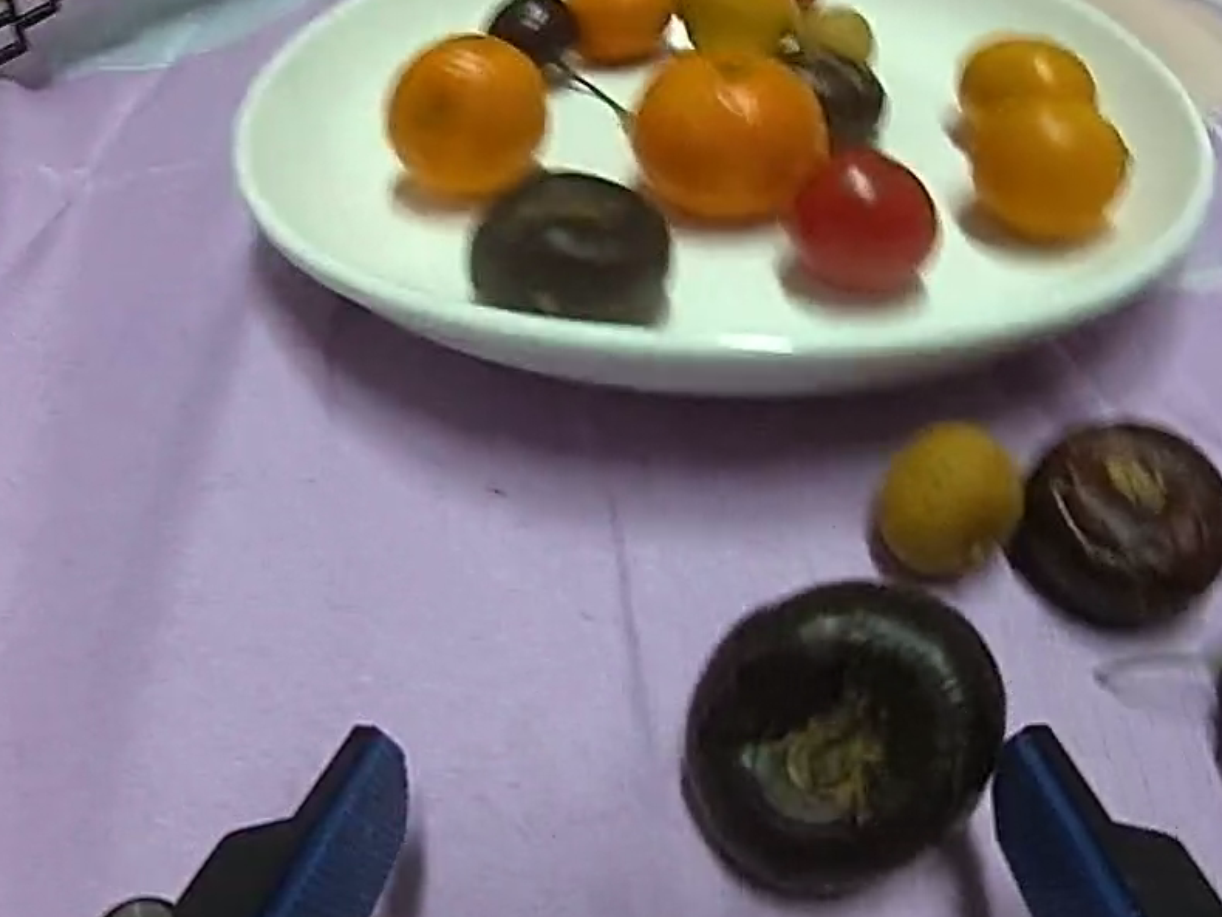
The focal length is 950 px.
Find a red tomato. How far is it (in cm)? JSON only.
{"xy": [859, 217], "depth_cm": 18.2}
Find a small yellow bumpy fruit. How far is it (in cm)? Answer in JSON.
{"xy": [948, 498], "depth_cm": 15.1}
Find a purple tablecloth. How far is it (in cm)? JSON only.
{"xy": [73, 588], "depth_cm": 15.9}
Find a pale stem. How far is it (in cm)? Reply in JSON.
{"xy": [1173, 664], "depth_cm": 14.9}
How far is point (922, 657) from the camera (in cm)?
11.7
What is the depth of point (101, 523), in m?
0.169
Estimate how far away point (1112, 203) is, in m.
0.198
